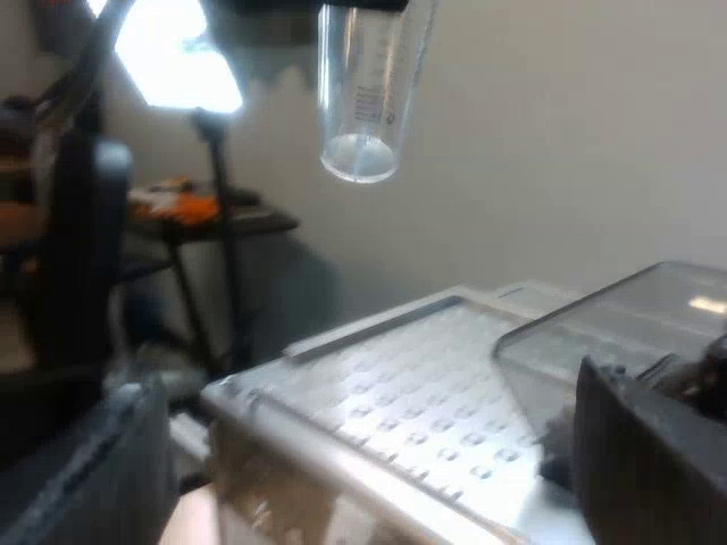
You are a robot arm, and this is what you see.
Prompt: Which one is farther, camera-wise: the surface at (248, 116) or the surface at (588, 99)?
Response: The surface at (248, 116).

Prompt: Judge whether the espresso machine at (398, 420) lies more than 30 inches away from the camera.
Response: No.

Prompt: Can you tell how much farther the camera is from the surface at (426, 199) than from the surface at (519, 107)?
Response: Approx. 10.1 inches.

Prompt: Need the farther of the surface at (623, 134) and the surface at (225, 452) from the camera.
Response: The surface at (623, 134).

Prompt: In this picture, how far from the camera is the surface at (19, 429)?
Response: Approx. 45.0 inches.

